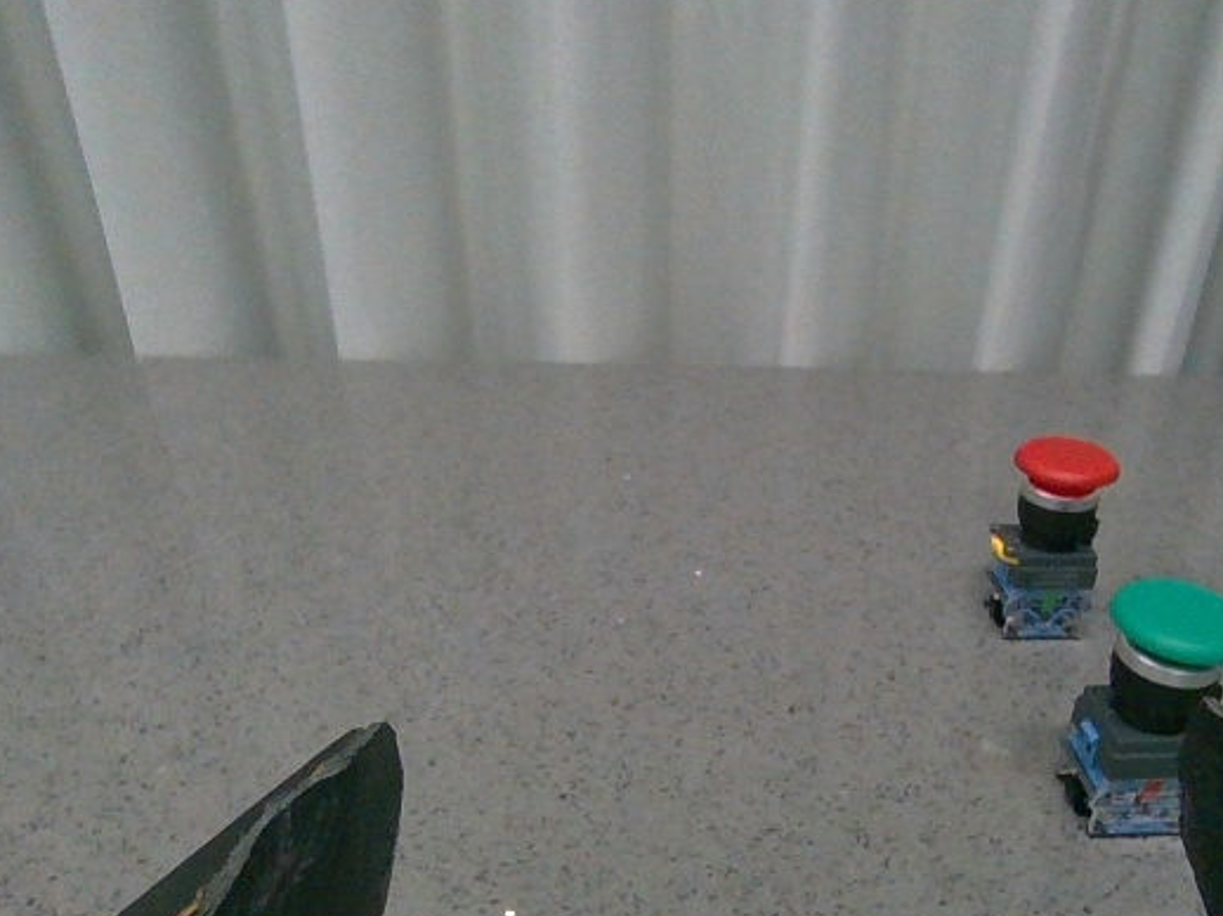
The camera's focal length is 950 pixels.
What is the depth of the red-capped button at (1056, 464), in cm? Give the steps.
Actual size ≈ 3.8 cm
Endpoints: (1015, 454), (1116, 479)
Size in the image = √((1116 − 1015)² + (479 − 454)²) = 104 px
Depth = focal length × actual size / size in the image = 950 × 3.8 / 104 = 34.7 cm
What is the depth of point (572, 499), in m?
0.499
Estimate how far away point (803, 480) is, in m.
0.524
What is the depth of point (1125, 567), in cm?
44.5
